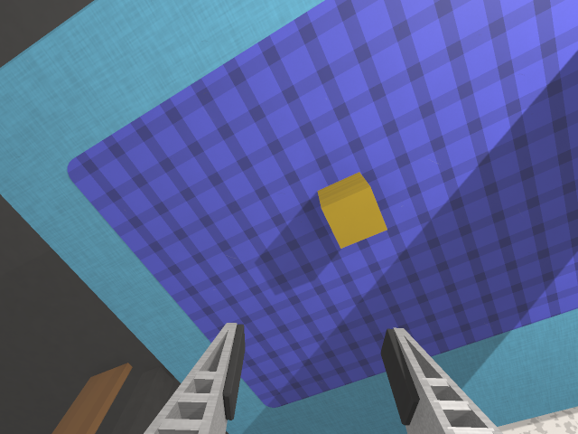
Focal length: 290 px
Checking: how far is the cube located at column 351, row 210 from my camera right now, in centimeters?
18.7 cm
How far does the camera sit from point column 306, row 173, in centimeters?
21.1 cm
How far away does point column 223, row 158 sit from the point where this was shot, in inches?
8.2 in
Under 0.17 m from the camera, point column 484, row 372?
nope
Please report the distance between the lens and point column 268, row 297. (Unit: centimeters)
25.8 cm
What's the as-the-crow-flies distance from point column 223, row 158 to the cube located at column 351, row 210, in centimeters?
9.6 cm
